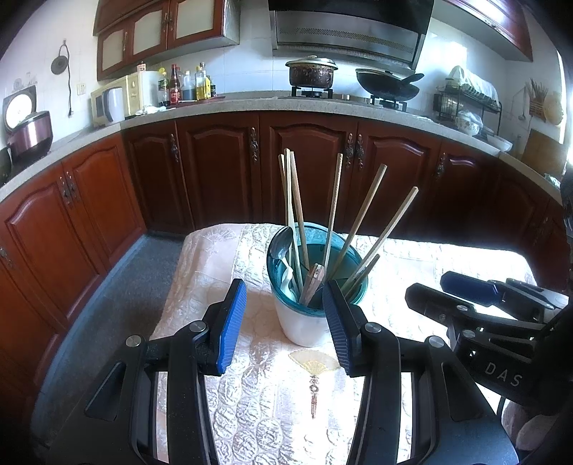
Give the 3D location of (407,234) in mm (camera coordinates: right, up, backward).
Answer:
(638, -2, -1016)

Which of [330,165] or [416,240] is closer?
[330,165]

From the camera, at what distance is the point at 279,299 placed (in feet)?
0.752

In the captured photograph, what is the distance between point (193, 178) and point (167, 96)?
592mm

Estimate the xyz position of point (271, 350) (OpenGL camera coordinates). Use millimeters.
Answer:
(-17, -161, -275)

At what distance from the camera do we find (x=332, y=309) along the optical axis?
98mm

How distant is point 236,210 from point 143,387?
1.056m

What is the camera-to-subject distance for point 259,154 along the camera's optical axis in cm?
89.5

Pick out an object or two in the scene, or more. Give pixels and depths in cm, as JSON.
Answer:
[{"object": "pot", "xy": [311, 73], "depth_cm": 79.4}, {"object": "wok", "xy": [389, 86], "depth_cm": 75.9}, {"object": "utensil holder", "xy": [304, 318], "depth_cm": 22.1}]

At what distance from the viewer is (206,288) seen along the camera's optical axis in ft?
1.111

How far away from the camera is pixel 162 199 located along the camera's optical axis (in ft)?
3.567

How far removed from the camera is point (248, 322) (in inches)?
12.23

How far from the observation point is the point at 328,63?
0.769m

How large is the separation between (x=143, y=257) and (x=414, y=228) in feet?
5.004

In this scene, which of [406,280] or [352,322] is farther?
[406,280]

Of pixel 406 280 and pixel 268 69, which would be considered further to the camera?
pixel 268 69

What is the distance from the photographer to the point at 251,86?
3.815 feet

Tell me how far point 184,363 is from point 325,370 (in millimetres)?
254
